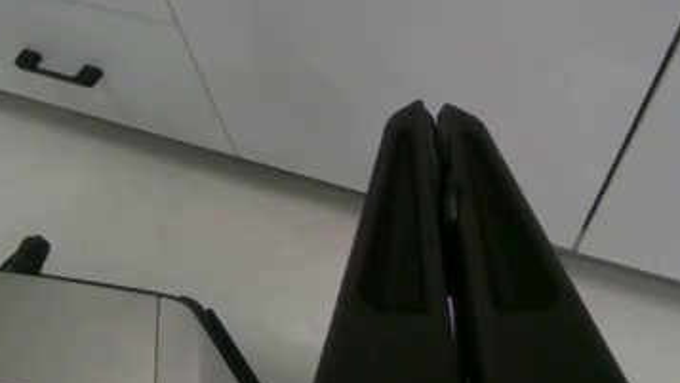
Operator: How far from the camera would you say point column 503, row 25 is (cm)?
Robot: 38.3
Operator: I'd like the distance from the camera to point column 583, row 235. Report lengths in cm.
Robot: 55.0
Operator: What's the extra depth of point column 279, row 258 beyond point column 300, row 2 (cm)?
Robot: 28.5
